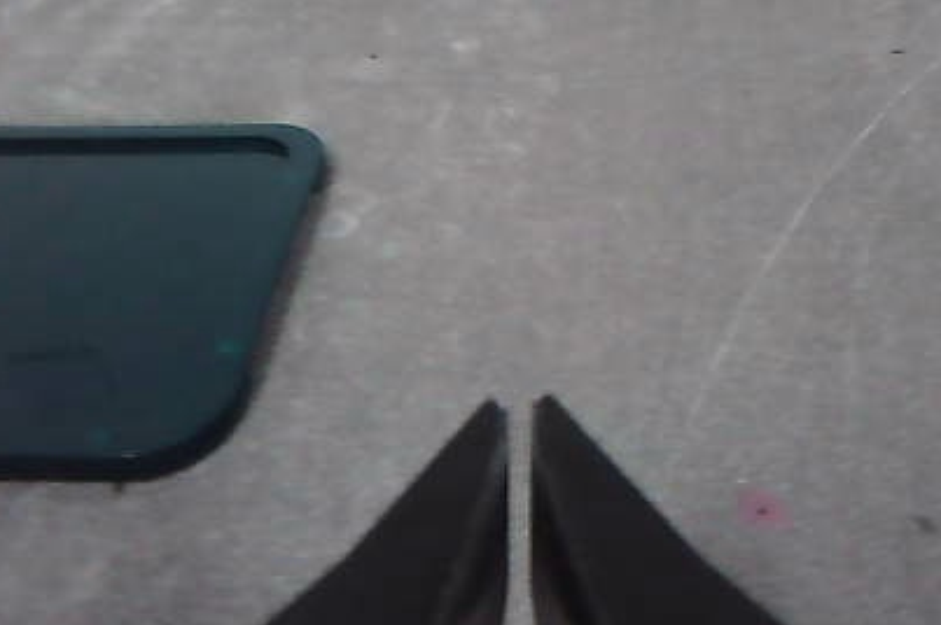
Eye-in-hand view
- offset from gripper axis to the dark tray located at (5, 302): left: 6.1 in, then down: 3.1 in
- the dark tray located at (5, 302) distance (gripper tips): 9.9 in
